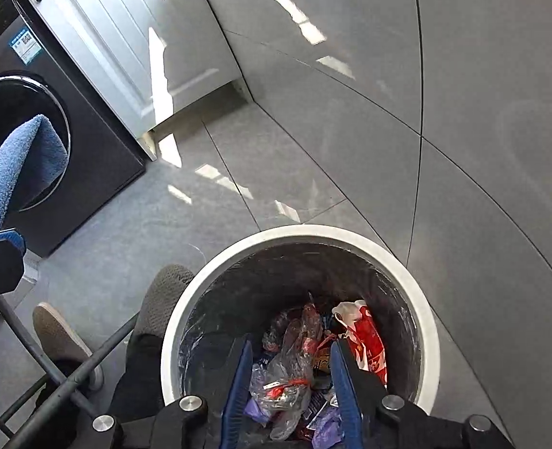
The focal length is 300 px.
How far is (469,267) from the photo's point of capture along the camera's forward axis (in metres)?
0.285

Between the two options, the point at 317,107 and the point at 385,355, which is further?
the point at 317,107

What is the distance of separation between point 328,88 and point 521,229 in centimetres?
32.2

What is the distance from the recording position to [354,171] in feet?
1.666

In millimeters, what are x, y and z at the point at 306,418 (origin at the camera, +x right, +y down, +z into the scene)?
(36, 232, 299)

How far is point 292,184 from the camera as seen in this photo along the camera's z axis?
0.707 m

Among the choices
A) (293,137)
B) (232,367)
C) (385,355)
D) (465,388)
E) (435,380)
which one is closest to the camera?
(232,367)

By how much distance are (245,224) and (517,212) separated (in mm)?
570

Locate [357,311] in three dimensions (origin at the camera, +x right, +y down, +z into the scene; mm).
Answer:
(93, 97, 318)

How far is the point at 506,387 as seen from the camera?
0.874ft

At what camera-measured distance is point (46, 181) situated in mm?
384

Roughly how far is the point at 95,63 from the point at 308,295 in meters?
0.856

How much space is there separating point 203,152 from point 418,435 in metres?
0.937

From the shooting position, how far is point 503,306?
23.8 centimetres

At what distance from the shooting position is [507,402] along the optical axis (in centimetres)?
26.8

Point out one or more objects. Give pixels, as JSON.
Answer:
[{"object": "white cabinet", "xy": [128, 34]}, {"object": "dark front-loading washing machine", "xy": [8, 130]}]

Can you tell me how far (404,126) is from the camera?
0.920 feet

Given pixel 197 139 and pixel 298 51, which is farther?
pixel 197 139
